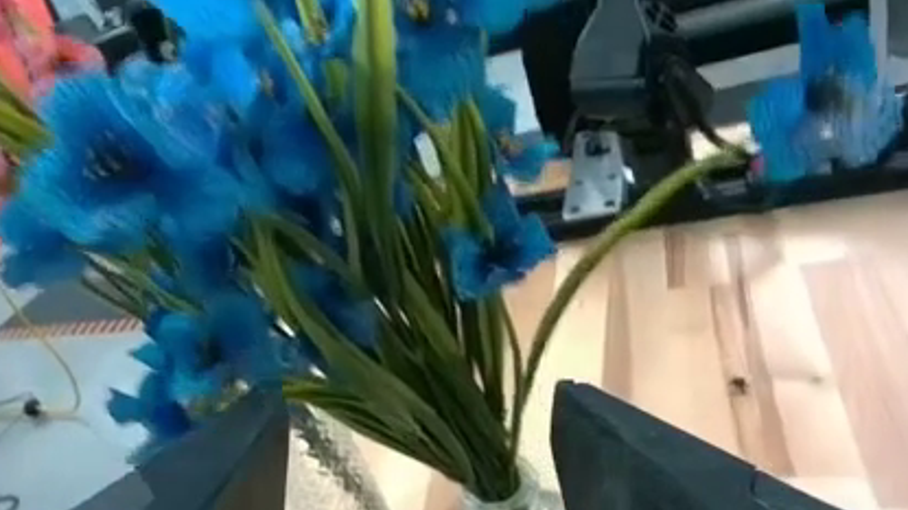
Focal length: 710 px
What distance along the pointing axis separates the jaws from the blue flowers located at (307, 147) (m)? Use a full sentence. The remaining forward travel before the fingers are even with the blue flowers located at (307, 147) is 0.054 m.
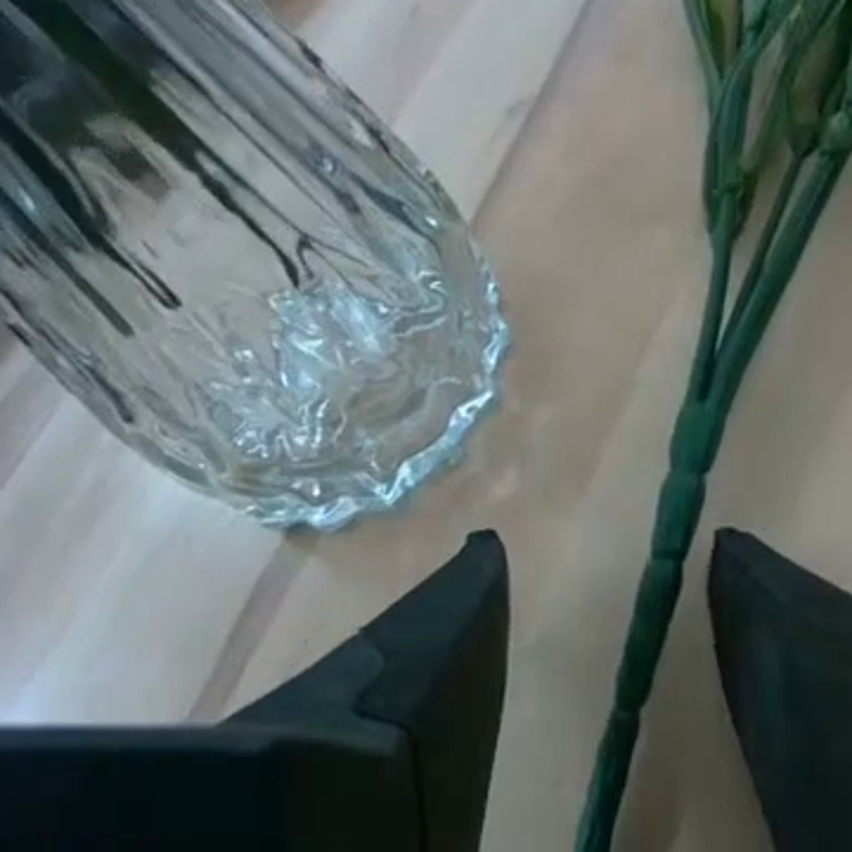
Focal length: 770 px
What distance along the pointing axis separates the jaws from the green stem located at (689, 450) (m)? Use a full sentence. The remaining forward travel before the fingers are even with the green stem located at (689, 450) is 0.016 m.
